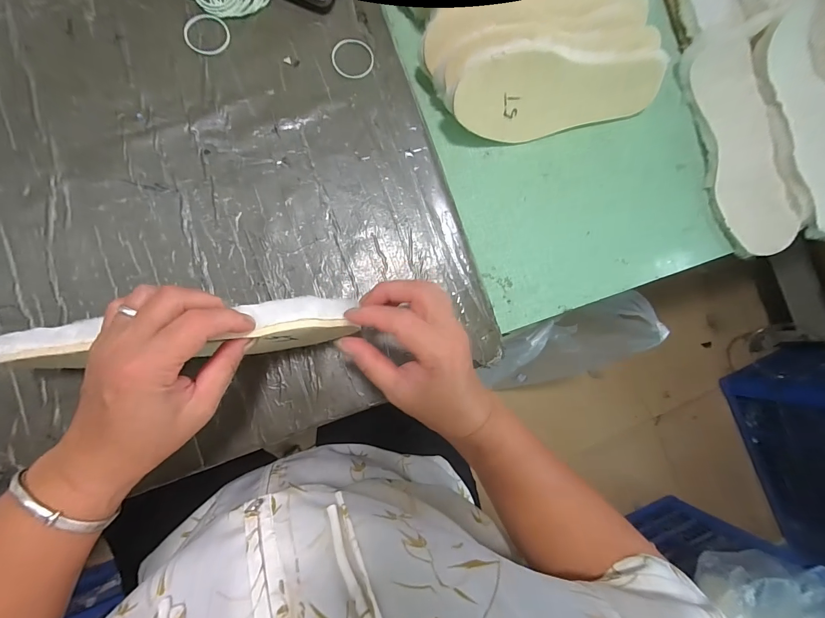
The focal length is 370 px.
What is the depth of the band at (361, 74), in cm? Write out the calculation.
Endpoints: (330, 58), (375, 58)
True span ≈ 4.5 cm
Span in the image = 375 − 330 = 45 px
Depth = focal length × true span ÷ span in the image = 370 × 4.5 ÷ 45 = 37.0 cm
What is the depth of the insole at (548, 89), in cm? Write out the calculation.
Endpoints: (454, 94), (656, 94)
True span ≈ 23.1 cm
Span in the image = 656 − 454 = 202 px
Depth = focal length × true span ÷ span in the image = 370 × 23.1 ÷ 202 = 42.3 cm
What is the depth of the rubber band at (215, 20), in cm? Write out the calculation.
Endpoints: (182, 35), (230, 35)
True span ≈ 4.7 cm
Span in the image = 230 − 182 = 48 px
Depth = focal length × true span ÷ span in the image = 370 × 4.7 ÷ 48 = 36.2 cm
